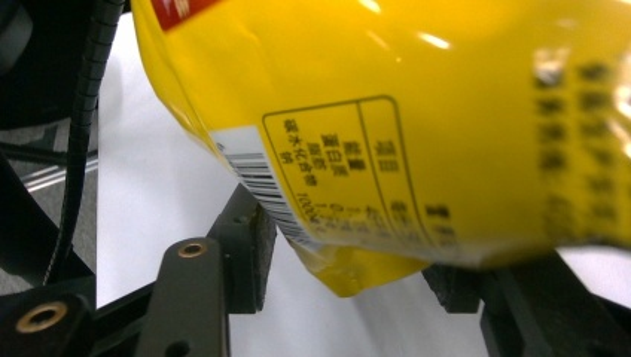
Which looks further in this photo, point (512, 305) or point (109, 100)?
point (109, 100)

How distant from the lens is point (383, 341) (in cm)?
12.5

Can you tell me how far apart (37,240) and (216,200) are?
0.245 metres

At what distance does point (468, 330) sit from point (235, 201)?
0.103 m

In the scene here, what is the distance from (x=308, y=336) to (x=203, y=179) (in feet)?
0.338

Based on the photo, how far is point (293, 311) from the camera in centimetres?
13.6

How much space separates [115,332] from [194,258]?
0.020 m

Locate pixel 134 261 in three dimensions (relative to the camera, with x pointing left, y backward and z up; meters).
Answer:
(0.089, -0.159, -0.041)

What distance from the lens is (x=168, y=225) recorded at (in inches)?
6.64

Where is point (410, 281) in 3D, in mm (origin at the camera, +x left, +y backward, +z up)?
(-41, -138, -44)

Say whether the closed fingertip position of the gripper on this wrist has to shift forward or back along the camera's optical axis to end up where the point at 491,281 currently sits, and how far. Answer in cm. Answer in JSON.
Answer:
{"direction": "back", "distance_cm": 4.5}

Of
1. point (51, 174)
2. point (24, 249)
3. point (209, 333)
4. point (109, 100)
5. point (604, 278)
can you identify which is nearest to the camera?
point (209, 333)

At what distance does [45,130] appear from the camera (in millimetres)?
1169

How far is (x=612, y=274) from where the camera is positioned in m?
0.130

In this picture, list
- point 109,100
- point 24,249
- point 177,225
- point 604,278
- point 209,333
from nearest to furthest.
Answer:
point 209,333 < point 604,278 < point 177,225 < point 109,100 < point 24,249

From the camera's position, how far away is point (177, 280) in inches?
2.40

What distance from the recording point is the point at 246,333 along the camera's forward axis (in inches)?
5.24

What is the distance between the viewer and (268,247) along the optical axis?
91 millimetres

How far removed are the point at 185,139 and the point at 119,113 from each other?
0.063 meters

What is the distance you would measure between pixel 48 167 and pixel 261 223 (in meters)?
1.349

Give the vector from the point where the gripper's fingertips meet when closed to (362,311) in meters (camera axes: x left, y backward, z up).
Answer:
(-0.011, -0.021, -0.048)

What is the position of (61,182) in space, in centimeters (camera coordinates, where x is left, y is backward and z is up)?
(82.6, -104.7, -1.3)

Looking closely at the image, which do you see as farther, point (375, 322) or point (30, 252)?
point (30, 252)

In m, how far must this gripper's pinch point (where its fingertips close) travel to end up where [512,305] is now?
0.063

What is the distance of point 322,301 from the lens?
0.137 metres

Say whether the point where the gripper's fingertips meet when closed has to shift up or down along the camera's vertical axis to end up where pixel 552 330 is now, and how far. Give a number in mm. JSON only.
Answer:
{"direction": "down", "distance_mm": 17}

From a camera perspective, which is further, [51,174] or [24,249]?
[51,174]
